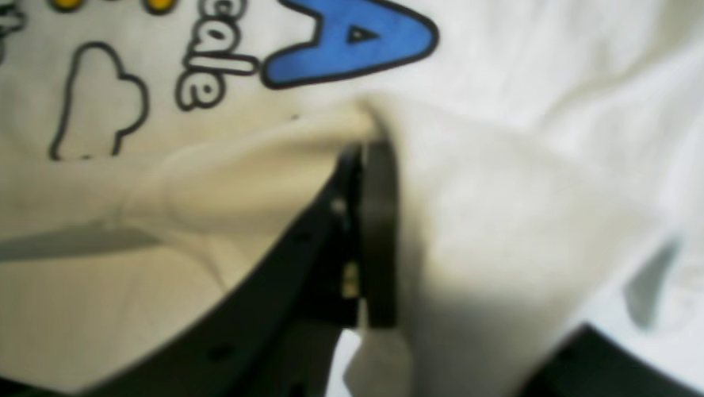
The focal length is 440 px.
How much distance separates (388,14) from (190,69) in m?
0.09

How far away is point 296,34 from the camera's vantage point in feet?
0.63

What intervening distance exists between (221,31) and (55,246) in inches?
4.56

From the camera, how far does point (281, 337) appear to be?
2.53 inches

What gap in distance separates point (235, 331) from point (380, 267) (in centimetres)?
3.9

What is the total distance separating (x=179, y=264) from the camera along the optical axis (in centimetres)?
18.3

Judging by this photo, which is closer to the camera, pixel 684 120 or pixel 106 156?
pixel 684 120

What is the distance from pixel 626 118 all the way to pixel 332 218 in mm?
122

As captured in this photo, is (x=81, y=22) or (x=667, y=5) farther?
(x=81, y=22)

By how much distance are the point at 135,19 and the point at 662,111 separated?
0.749 ft

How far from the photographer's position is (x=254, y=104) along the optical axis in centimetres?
19.4

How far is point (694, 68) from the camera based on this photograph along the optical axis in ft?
0.47

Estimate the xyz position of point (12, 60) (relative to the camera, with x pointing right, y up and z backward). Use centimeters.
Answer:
(-16.4, 6.7, -22.6)

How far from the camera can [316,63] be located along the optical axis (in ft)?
0.62

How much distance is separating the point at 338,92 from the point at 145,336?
0.13 m

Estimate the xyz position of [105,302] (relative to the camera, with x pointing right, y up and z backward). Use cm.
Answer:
(-10.2, -4.4, -19.2)

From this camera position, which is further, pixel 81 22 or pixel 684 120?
pixel 81 22

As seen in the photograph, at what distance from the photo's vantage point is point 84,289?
0.20 meters

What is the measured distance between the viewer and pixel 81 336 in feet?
0.66

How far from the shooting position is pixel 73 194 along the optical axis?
185mm

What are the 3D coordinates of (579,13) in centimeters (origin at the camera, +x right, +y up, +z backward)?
(8.8, 7.1, -15.9)
